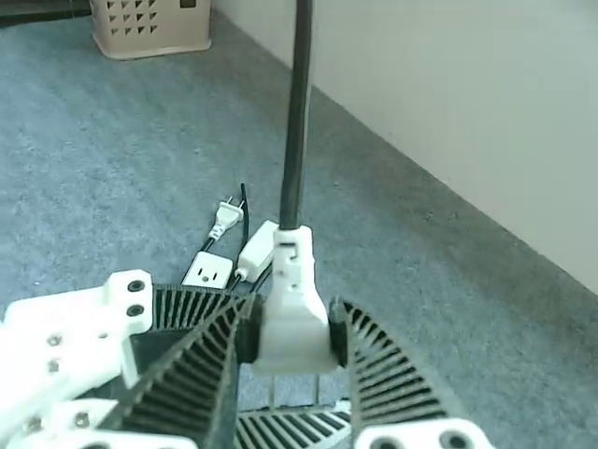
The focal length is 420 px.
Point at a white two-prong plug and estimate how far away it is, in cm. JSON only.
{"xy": [291, 310], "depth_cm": 11.9}
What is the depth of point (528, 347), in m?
0.38
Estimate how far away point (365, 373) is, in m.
0.10
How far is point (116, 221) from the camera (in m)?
0.37
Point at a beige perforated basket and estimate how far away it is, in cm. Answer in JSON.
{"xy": [150, 22], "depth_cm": 52.2}
